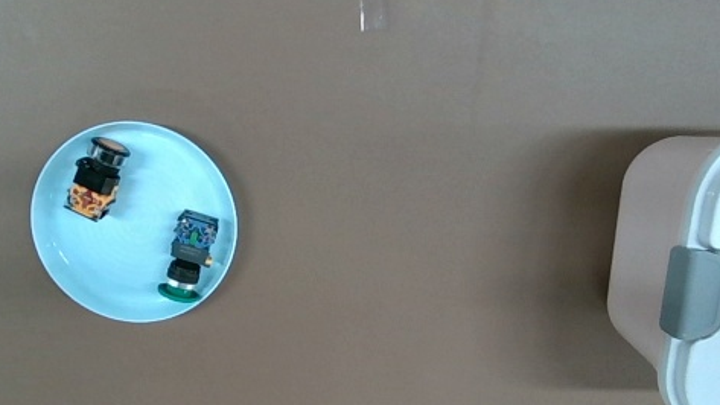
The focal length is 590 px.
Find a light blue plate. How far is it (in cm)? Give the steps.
Position in the image: (124, 273)
Edges: (31, 222), (236, 222)
Size in the image = 236 - 31 = 205 px
True size: about 18.5 cm
Distance = focal length * true size / size in the image = 590 * 18.5 / 205 = 53.2 cm
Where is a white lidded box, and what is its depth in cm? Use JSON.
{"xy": [708, 299], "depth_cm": 39.8}
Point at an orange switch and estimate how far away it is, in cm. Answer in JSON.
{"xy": [95, 183], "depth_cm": 50.8}
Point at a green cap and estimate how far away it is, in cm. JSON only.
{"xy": [191, 251], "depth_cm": 51.8}
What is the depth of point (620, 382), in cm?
58.2
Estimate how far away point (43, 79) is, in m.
0.52
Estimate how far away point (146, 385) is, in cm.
58.3
